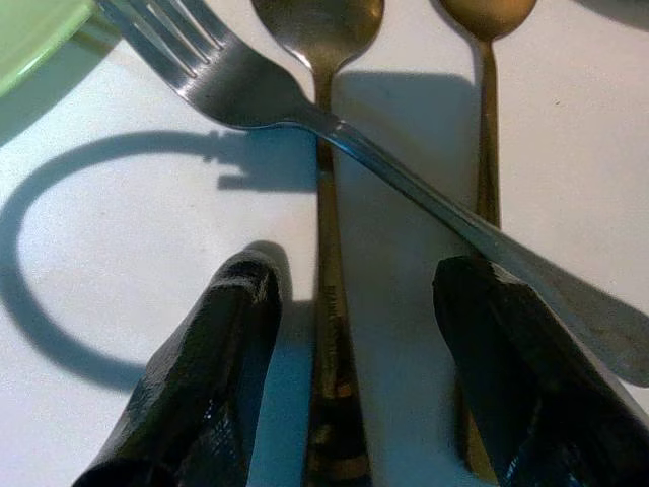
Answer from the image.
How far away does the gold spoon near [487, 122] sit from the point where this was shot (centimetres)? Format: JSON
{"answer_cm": 11.8}
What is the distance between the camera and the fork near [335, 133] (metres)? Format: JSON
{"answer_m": 0.108}
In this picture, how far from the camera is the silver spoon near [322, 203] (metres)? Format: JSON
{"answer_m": 0.106}
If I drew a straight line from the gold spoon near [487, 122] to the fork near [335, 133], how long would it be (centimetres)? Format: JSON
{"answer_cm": 4.5}
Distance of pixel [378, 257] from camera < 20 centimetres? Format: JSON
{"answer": true}
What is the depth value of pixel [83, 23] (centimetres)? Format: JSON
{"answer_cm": 10.1}
